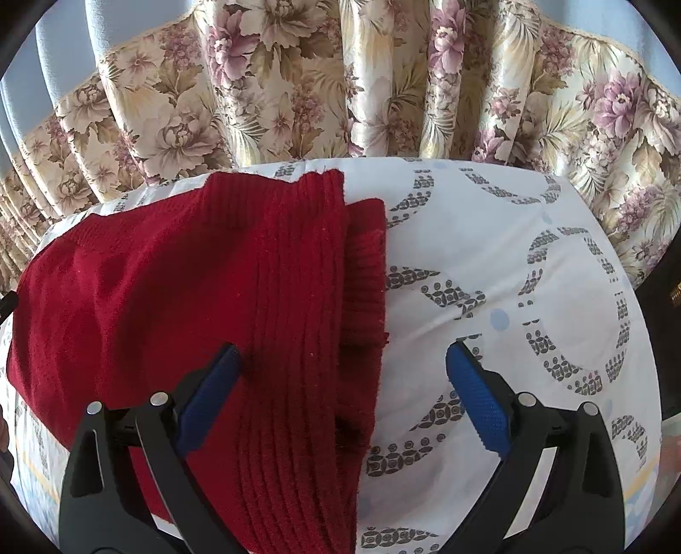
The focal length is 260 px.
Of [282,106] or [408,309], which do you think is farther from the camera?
[282,106]

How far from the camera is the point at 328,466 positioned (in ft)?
0.288

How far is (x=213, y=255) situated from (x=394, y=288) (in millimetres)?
122

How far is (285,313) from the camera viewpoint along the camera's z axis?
12.6cm

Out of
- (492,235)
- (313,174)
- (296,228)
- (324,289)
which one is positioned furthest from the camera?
(492,235)

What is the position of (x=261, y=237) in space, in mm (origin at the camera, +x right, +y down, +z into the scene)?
(-47, -21, 151)

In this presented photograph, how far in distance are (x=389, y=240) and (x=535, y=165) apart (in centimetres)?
40.7

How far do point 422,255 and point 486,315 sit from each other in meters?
0.067

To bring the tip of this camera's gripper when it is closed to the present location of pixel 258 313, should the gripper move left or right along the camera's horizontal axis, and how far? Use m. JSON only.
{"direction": "left", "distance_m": 0.042}

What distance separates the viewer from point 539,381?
0.129 m

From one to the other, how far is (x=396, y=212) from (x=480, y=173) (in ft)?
0.429

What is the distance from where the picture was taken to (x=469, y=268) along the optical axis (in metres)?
0.184

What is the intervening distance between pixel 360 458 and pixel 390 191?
0.717 ft

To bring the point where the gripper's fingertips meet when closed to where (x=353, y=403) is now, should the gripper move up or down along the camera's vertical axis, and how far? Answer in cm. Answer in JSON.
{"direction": "down", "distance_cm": 2.4}

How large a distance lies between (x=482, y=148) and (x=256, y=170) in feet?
1.177

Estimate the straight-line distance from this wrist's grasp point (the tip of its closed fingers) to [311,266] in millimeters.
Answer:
44

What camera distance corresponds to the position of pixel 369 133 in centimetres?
35.0

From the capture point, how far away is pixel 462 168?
0.859 feet

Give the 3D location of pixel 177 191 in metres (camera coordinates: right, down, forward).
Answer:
(-0.207, -0.102, 0.274)

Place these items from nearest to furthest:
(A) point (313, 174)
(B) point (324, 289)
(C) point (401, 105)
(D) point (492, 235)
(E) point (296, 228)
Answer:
(B) point (324, 289)
(E) point (296, 228)
(A) point (313, 174)
(D) point (492, 235)
(C) point (401, 105)

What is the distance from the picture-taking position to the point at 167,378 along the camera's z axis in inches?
4.60

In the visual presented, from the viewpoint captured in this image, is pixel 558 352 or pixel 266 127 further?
pixel 266 127

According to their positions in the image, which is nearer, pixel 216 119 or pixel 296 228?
pixel 296 228

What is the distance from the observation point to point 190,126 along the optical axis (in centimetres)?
39.7

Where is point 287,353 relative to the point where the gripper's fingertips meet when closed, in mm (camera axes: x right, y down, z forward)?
(-26, 1, -14)

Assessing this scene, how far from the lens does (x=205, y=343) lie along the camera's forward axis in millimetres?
128

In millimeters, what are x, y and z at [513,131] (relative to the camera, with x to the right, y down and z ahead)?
(275, -224, 308)
